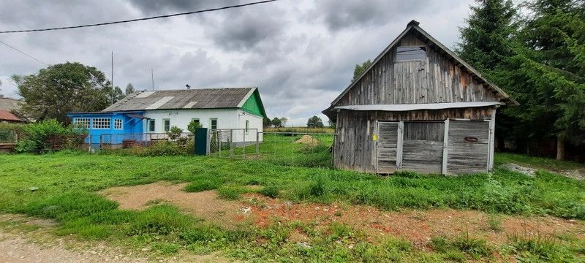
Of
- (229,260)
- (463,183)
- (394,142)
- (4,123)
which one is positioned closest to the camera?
(229,260)

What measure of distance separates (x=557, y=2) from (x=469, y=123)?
9845 mm

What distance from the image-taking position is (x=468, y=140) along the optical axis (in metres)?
10.4

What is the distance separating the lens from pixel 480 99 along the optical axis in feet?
33.3

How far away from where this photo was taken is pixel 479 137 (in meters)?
10.3

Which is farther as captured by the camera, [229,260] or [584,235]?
[584,235]

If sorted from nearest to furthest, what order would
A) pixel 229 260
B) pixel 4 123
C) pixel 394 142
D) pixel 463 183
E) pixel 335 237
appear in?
pixel 229 260
pixel 335 237
pixel 463 183
pixel 394 142
pixel 4 123

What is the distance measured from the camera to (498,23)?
18.5m

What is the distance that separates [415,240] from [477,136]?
26.7 ft

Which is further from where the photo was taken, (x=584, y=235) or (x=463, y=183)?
(x=463, y=183)

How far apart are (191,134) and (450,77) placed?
1442 cm

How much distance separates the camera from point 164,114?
943 inches

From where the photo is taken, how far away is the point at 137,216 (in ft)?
17.2

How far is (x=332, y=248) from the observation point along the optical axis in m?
4.00

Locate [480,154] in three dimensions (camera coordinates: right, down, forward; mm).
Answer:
(7375, 906, 10242)

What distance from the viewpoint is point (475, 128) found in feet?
33.8

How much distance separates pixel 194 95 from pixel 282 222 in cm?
2350

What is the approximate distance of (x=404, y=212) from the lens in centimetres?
568

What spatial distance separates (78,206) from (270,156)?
8.92m

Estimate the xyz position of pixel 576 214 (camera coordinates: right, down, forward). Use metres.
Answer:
(6.04, 1.76, 5.54)

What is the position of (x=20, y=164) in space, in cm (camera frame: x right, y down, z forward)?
(-1364, 163, 1305)

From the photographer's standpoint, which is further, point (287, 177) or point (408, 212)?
point (287, 177)

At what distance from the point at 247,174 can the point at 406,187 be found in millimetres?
5605
